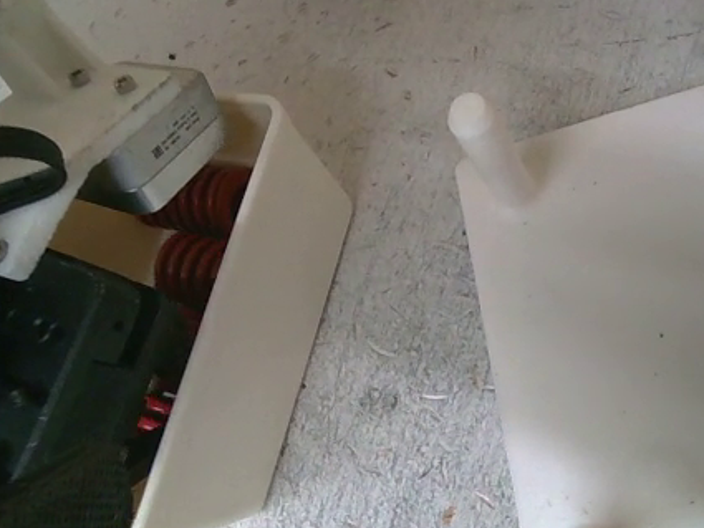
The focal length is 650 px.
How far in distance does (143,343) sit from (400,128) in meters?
0.141

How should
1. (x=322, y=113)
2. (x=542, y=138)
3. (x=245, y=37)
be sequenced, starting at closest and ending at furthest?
(x=542, y=138)
(x=322, y=113)
(x=245, y=37)

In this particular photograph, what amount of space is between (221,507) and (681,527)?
141 millimetres

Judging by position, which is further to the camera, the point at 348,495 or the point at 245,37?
the point at 245,37

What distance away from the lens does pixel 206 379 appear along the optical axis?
19.0 centimetres

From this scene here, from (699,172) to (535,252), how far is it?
0.190 ft

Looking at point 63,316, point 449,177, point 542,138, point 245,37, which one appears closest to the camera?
point 63,316

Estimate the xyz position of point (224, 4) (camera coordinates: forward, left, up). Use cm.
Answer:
(33.3, 6.5, 13.4)

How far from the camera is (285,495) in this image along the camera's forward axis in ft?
0.800

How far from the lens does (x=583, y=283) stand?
7.95 inches

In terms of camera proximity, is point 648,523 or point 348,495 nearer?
point 648,523

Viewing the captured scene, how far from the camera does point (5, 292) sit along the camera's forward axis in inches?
6.46

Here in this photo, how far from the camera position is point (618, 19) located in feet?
0.778

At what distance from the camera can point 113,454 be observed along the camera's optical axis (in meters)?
0.099

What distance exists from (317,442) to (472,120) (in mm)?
136

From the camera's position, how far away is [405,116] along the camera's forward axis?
267 millimetres

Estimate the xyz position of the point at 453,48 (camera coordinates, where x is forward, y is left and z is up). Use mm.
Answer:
(266, -43, 91)

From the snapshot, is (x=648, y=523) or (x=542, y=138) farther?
(x=542, y=138)

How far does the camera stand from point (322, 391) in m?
0.249

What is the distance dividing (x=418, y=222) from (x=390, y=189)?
0.020 meters

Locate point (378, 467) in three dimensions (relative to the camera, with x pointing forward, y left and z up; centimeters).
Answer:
(23.1, -1.0, -7.2)

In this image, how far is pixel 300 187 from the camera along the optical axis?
8.69 inches

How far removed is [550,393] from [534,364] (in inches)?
0.40
